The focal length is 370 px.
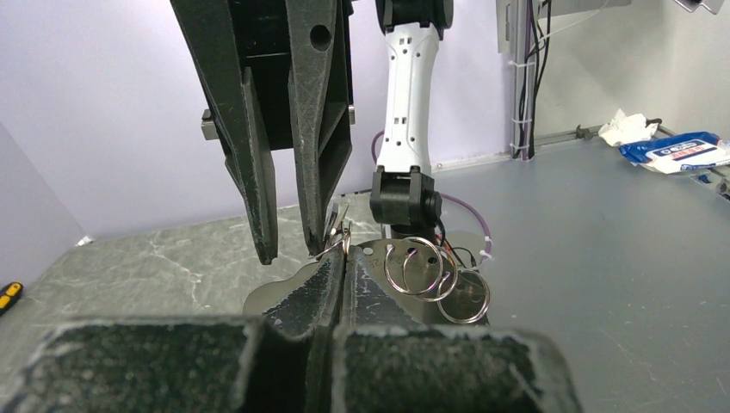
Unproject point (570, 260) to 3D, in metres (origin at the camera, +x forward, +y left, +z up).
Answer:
(0.497, -0.277, -0.069)

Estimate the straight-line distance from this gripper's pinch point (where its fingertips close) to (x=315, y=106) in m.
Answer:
0.058

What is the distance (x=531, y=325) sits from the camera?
42.7 centimetres

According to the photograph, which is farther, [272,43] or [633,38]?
[633,38]

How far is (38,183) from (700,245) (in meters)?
1.171

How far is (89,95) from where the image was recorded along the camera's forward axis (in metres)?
0.706

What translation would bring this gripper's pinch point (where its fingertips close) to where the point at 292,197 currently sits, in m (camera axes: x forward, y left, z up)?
(0.678, 0.153, 0.043)

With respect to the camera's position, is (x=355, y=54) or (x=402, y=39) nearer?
(x=402, y=39)

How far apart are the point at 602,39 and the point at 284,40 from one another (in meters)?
0.780

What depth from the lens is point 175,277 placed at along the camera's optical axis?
2.130 feet

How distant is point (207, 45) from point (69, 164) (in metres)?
0.863

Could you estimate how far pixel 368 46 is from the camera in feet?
2.208

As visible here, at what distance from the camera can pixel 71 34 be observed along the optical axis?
650 mm

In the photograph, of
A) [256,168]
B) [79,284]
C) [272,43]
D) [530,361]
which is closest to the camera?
[530,361]

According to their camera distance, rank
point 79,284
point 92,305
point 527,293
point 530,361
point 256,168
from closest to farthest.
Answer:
point 530,361 → point 256,168 → point 527,293 → point 92,305 → point 79,284

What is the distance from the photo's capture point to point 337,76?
16.8 cm

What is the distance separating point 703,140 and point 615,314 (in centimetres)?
46.2

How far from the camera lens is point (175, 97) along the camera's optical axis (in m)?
0.713

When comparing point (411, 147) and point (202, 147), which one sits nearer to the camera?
point (411, 147)

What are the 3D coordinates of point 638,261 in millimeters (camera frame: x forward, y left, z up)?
(474, -354, -67)

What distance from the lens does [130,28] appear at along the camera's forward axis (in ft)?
2.121

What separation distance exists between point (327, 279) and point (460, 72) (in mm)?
688

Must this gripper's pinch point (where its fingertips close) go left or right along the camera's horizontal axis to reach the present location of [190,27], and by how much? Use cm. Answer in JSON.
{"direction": "left", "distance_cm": 5.6}

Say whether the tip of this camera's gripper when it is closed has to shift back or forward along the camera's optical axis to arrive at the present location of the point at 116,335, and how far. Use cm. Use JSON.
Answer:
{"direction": "back", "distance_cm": 11.6}

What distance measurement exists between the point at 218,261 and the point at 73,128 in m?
0.418

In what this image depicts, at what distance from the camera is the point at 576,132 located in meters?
0.791

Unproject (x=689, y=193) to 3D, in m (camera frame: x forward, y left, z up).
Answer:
(0.565, -0.502, 0.024)
